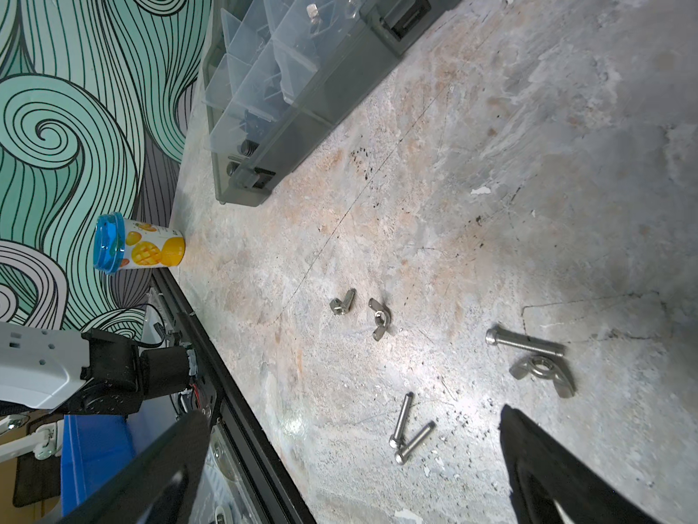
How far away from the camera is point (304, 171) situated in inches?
11.88

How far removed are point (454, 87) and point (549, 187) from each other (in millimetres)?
88

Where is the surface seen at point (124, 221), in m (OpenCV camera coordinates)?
(-0.359, -0.061, 0.462)

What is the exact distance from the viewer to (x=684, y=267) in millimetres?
122

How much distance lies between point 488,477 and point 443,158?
7.08 inches

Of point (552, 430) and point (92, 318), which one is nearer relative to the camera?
point (552, 430)

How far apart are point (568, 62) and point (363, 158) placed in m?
0.139

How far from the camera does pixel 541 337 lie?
0.506 ft

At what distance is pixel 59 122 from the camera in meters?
0.490

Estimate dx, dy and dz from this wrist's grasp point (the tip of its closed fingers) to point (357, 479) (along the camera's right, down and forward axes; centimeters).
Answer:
(0.7, 10.6, 13.3)

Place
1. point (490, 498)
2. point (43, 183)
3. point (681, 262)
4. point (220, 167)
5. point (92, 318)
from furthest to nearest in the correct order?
point (92, 318)
point (43, 183)
point (220, 167)
point (490, 498)
point (681, 262)

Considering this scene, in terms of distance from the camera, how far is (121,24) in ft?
1.621

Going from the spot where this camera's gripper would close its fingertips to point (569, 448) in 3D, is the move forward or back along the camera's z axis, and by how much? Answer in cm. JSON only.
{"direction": "forward", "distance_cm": 4.8}

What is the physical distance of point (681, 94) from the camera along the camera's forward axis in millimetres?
125

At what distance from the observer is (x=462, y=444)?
0.178 m

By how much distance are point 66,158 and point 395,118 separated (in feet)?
2.005

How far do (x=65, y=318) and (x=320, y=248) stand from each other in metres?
0.644

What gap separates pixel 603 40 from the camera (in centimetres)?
14.3

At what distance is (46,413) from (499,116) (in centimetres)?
49.6

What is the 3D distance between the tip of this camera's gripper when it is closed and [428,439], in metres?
0.124

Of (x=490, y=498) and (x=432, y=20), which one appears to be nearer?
(x=490, y=498)

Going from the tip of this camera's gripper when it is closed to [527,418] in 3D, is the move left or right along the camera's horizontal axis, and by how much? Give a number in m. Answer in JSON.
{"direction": "right", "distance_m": 0.054}

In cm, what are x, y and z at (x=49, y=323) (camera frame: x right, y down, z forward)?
(-59.5, 11.4, 57.4)

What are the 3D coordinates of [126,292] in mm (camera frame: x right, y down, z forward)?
(-493, 62, 644)

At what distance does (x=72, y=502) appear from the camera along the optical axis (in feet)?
2.306

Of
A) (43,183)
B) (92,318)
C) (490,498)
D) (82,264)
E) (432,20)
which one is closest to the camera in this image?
(490,498)

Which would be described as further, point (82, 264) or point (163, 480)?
point (82, 264)
